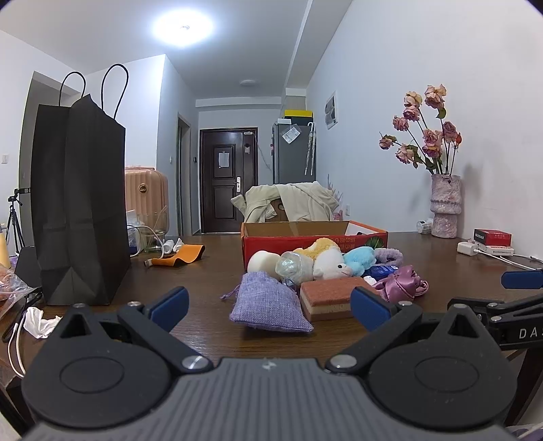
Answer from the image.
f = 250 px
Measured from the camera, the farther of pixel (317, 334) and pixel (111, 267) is pixel (111, 267).
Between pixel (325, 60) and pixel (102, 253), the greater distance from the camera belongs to pixel (325, 60).
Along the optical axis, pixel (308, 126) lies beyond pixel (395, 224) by 1.83 m.
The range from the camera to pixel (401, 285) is 0.31 m.
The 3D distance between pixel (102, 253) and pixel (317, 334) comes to 0.33 m.
